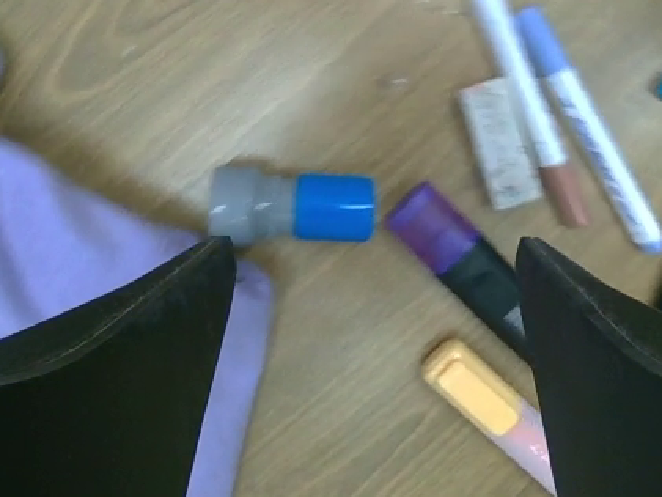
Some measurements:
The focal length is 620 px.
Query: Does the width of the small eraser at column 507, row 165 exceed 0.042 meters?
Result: No
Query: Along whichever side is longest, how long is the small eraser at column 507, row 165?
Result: 0.054 meters
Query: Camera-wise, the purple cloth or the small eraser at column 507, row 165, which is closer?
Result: The purple cloth
